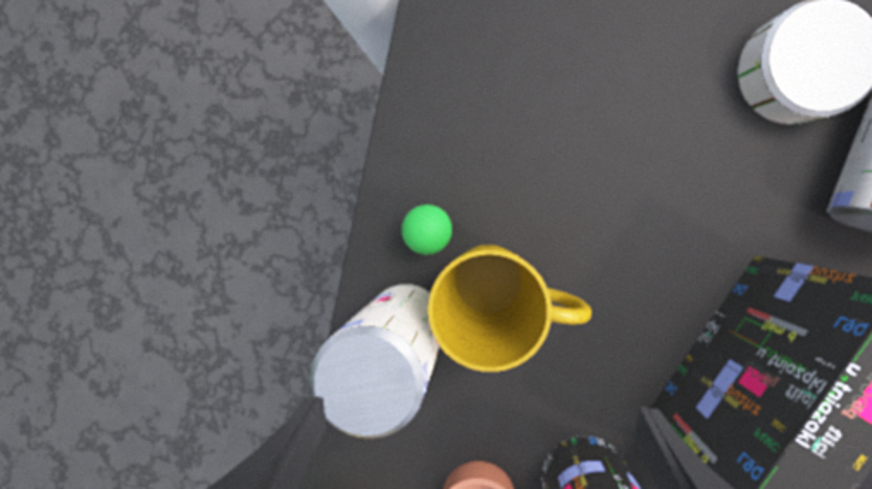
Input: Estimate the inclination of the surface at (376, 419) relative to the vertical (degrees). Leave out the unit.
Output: 90
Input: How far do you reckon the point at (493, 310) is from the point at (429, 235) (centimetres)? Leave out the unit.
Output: 9.1
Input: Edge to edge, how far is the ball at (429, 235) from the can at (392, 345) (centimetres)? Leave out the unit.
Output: 3.1
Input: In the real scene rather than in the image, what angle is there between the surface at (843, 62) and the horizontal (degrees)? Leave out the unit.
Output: 0
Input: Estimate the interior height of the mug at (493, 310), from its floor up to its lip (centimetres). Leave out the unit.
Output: 9.6
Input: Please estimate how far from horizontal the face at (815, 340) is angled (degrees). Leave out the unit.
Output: 90
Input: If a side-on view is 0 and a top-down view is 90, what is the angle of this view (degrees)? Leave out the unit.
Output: 81
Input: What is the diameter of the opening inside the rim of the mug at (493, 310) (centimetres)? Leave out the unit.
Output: 7.0
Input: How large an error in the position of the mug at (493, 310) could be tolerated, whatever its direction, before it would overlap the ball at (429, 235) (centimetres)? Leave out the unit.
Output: 1.5
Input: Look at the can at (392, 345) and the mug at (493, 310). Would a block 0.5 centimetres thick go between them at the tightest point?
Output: yes
